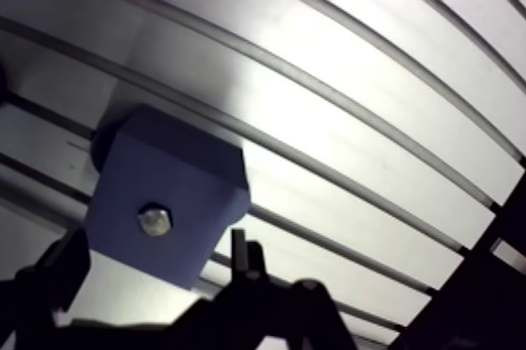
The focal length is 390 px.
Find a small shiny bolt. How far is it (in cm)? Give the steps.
Position in the image: (153, 214)
Edges: (143, 208), (167, 232)
Size in pixels = √((167 − 143)² + (232 − 208)²) = 34 px
True size ≈ 1.9 cm
Depth = focal length × true size ÷ size in pixels = 390 × 1.9 ÷ 34 = 21.8 cm
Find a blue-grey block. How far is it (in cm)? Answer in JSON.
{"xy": [172, 167], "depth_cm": 19.6}
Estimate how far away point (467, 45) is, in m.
0.226
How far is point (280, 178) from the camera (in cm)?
27.3
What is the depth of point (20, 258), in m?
0.291
